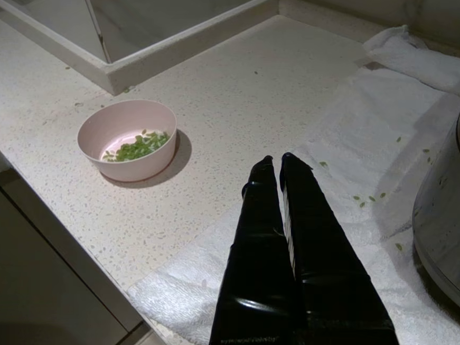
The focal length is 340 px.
[request] I'd like the distance from the camera to the white towel seen at (x=382, y=128).
[reply] 0.464 m
[request] Looking at this photo, what's the depth of the bowl seen at (x=110, y=129)?
[reply] 0.453 m
[request] The bowl seen at (x=110, y=129) — how wide is it in reality?
[reply] 0.120 m
[request] What distance is there between the white towel seen at (x=382, y=128) and the bowl seen at (x=110, y=129)?
[reply] 0.370 m
